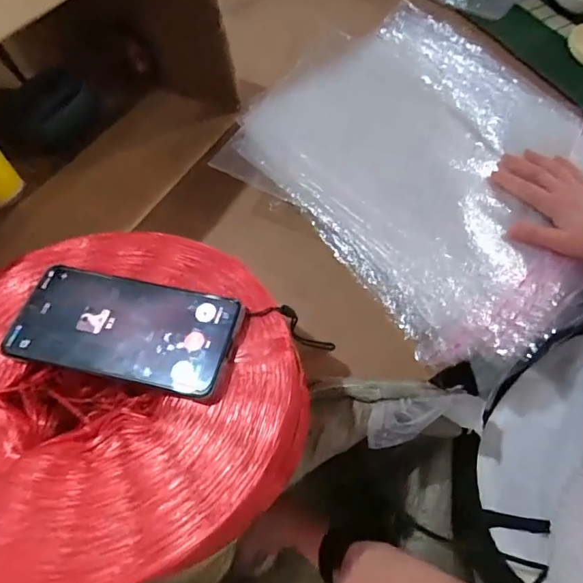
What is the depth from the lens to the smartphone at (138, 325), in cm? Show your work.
Edges: (24, 306), (233, 355)
Real size across the line of sight ~ 16.2 cm
Apparent size = sqrt((233 - 24)**2 + (355 - 306)**2) = 215 px
Focal length ~ 450 px
Depth = focal length * real size / apparent size = 450 * 16.2 / 215 = 33.9 cm
